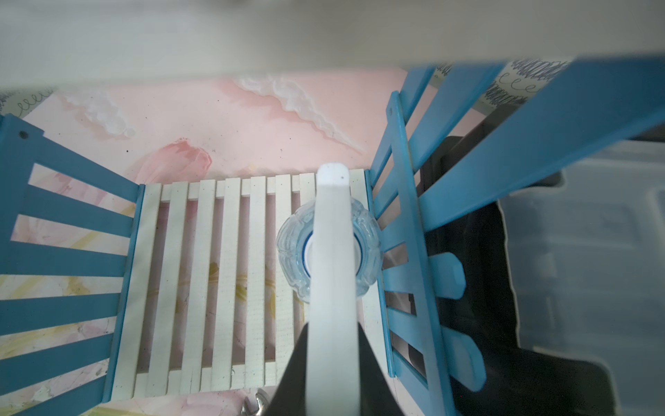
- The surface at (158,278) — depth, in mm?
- 260 mm
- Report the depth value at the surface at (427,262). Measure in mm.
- 139 mm
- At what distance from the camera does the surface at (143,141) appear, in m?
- 0.325 m
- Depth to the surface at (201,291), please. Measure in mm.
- 253 mm
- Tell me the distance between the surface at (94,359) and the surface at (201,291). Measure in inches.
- 4.0 in
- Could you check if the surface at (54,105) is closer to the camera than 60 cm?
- yes
